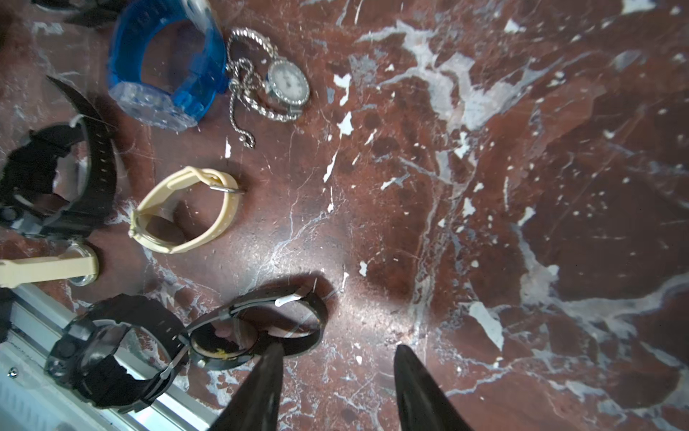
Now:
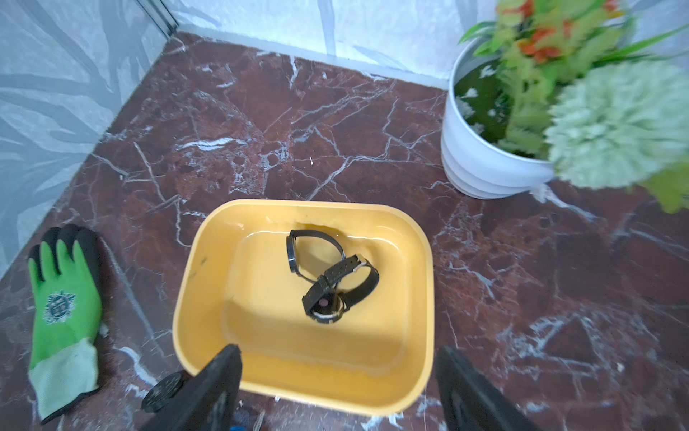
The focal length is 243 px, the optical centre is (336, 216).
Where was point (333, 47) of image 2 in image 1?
out of view
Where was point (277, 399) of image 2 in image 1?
out of view
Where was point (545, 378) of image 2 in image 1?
out of view
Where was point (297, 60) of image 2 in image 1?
out of view
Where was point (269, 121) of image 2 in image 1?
out of view
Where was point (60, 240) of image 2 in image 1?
out of view
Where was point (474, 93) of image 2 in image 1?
out of view
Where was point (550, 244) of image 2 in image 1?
out of view
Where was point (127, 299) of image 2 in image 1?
out of view
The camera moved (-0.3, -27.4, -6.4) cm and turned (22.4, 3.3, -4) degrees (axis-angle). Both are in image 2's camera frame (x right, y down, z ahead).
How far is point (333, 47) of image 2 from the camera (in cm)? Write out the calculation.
Match in image 1: out of view, so can't triangulate
Depth ≈ 40.6 cm
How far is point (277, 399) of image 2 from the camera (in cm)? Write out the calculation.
Match in image 1: out of view, so can't triangulate
Depth ≈ 26.3 cm
